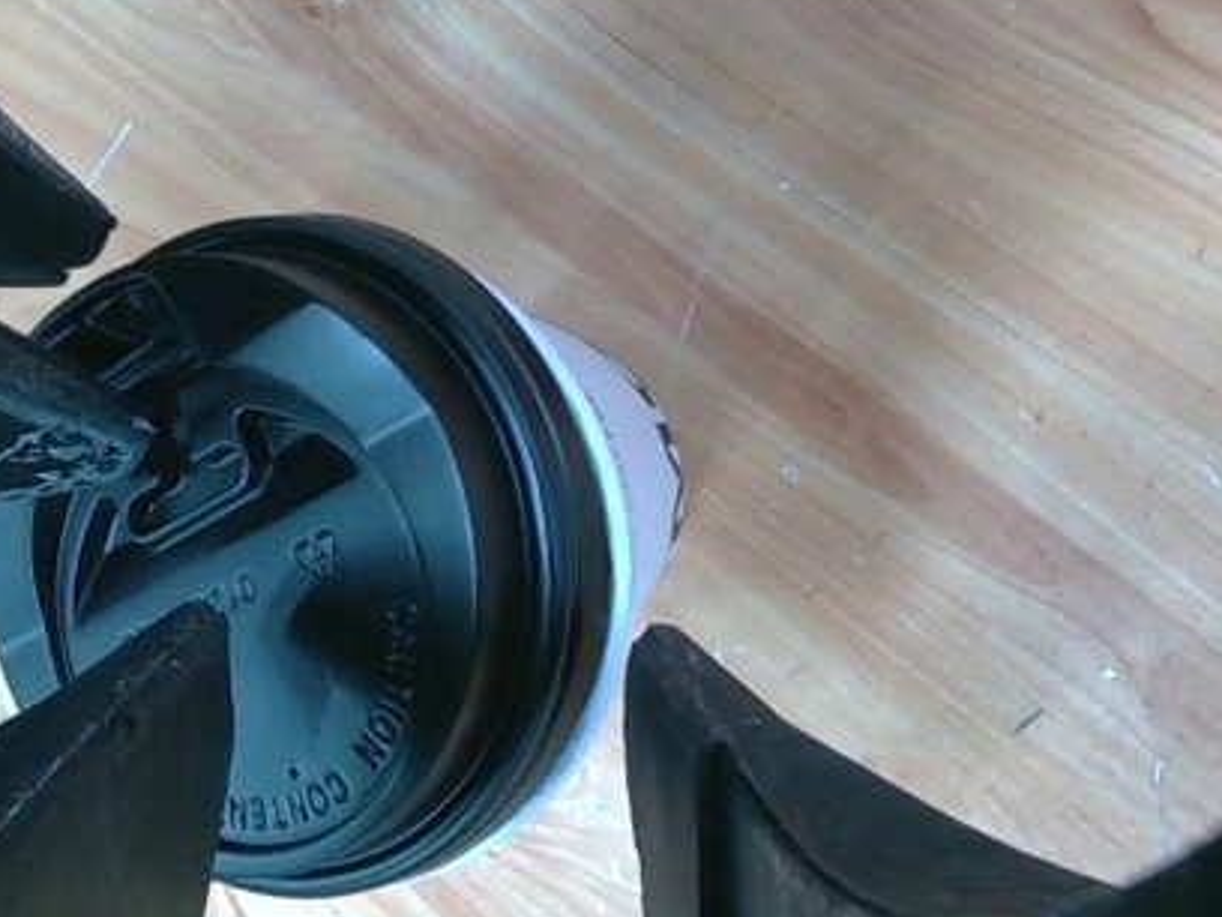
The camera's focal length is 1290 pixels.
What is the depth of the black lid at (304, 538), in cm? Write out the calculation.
Actual span: about 8.8 cm
Edge pixels: (51, 314), (561, 765)
Span in the image = sqrt((561 - 51)^2 + (765 - 314)^2) = 681 px
Distance = focal length * actual span / span in the image = 1290 * 8.8 / 681 = 16.7 cm
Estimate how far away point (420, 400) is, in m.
0.148
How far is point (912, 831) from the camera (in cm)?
8.4
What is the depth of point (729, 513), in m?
0.261
